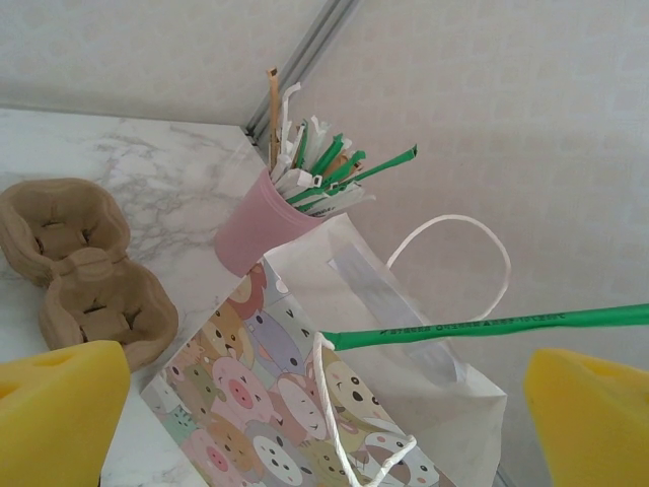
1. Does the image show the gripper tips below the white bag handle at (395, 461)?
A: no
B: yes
A
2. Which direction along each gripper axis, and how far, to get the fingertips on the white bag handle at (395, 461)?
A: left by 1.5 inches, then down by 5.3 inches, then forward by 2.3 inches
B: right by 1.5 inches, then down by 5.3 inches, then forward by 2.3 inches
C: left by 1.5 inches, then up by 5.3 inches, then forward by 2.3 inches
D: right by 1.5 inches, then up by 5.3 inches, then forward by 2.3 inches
B
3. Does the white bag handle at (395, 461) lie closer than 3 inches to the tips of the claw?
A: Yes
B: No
B
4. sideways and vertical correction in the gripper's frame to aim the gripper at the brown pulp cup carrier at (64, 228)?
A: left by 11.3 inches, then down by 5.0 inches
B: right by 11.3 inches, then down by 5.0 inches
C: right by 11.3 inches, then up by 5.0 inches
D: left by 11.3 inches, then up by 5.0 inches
A
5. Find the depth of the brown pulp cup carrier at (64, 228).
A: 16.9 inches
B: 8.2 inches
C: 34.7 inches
A
